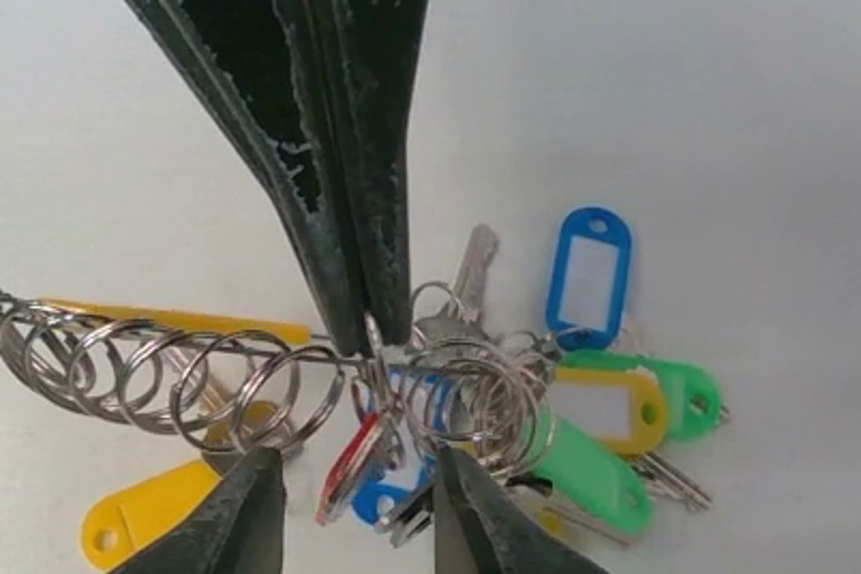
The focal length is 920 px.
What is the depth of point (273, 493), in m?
0.129
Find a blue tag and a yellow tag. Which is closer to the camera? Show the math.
Blue tag: pixel (590, 279), depth ≈ 27.5 cm
Yellow tag: pixel (148, 508), depth ≈ 24.2 cm
Compare the depths: 24.2 < 27.5
Closer: yellow tag
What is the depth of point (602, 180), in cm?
28.9
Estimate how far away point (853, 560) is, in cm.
25.2
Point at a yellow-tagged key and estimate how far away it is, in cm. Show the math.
Pixel: (609, 401)
Opposite edges: (555, 374), (666, 430)
Apparent size = √((666 - 555)² + (430 - 374)²) = 124 px
True size ≈ 3.4 cm
Distance from the camera = focal length × true size / apparent size = 920 × 3.4 / 124 = 25.2 cm
